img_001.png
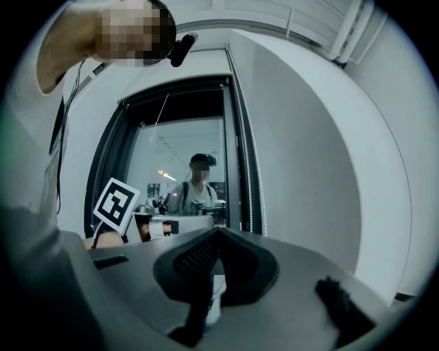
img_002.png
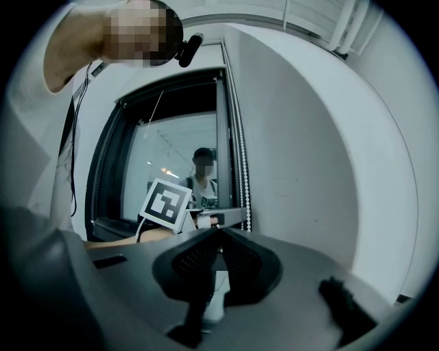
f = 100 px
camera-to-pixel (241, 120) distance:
314 mm
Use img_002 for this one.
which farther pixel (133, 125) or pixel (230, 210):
Pixel (133, 125)
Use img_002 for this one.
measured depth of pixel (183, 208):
134 mm
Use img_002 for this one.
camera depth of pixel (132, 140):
561 mm
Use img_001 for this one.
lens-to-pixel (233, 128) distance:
370 mm
